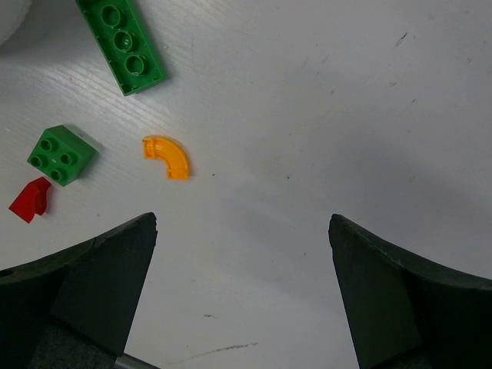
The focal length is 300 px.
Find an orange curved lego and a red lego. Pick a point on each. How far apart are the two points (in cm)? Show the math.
Orange curved lego: pixel (161, 147), depth ≈ 22.8 cm
Red lego: pixel (31, 203), depth ≈ 23.7 cm
Offset across the image ≈ 11.5 cm
Depth offset = 23.7 - 22.8 = 0.9 cm
Total distance = √(offset across the image² + depth offset²) = √(11.5² + 0.9²) = 11.5 cm
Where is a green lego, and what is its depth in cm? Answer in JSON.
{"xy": [115, 23], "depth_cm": 19.3}
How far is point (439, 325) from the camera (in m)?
0.061
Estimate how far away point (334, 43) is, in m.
0.203
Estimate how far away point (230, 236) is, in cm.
25.7
